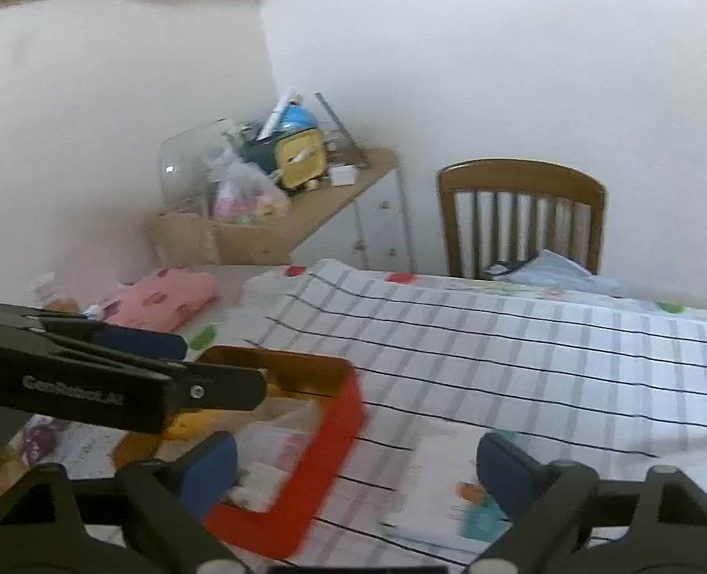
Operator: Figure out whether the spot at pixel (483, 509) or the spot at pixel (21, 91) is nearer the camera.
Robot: spot at pixel (483, 509)
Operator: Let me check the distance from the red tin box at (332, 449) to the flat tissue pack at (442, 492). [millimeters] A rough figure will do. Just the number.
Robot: 102
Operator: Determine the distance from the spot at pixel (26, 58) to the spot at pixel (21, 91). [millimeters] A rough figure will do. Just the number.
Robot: 68
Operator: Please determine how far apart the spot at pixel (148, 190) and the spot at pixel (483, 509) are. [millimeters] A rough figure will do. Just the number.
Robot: 929
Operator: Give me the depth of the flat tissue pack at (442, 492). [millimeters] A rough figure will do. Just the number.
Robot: 326
